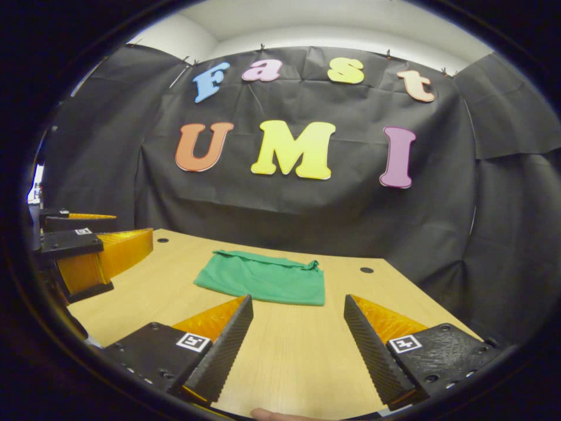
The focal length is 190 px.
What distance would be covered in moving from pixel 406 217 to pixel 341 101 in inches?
26.56

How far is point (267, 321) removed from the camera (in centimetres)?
32.6

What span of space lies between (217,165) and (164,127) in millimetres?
531

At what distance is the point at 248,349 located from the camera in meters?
0.236

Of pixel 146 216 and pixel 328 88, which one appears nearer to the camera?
pixel 328 88

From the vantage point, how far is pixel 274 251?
2.564 ft

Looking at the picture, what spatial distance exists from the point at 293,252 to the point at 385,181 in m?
0.516

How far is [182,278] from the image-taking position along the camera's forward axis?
44.2 cm

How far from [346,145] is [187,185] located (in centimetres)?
76.6

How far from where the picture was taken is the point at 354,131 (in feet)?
2.285

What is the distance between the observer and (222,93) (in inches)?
32.18

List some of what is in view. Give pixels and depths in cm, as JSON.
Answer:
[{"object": "shirt", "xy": [265, 280], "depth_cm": 50.3}]

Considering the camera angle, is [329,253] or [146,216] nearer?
[329,253]

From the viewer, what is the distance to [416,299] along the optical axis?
0.387 metres

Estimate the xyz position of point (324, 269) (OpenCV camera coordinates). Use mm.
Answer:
(150, 237, 615)

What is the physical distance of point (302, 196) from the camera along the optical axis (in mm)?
759

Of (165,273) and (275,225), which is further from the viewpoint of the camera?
(275,225)

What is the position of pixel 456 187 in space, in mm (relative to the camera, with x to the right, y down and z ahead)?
(796, -133, 564)
